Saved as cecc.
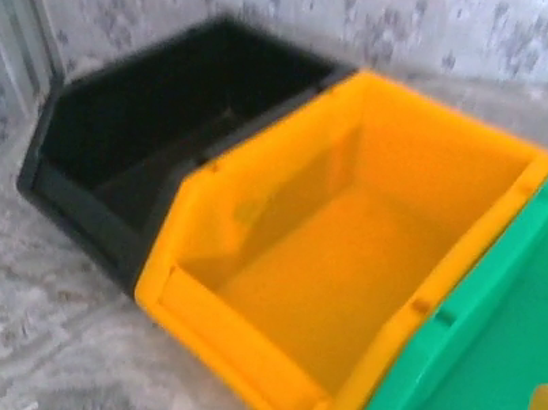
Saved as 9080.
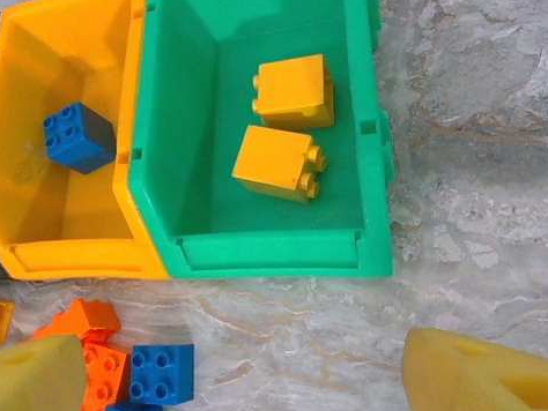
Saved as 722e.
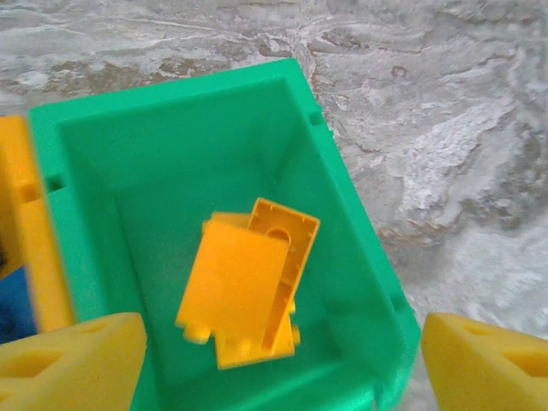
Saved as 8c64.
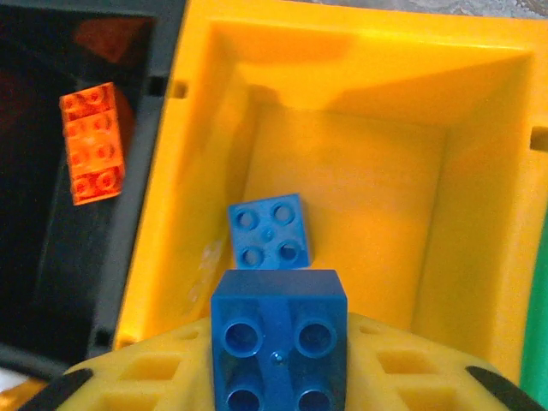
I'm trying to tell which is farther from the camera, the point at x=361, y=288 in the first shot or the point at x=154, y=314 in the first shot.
point at x=361, y=288 in the first shot

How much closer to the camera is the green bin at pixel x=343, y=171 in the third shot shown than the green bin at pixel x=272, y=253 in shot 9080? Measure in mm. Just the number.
77

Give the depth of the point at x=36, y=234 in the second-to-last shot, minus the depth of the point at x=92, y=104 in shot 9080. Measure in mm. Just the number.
-219

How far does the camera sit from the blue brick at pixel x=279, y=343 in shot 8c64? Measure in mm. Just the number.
76

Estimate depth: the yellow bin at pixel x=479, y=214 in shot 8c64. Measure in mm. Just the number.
111

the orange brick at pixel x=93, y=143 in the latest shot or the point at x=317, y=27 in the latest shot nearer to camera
point at x=317, y=27 in the latest shot

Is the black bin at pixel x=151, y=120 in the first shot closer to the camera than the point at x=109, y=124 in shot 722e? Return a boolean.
False

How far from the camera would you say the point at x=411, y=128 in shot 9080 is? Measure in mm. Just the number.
264

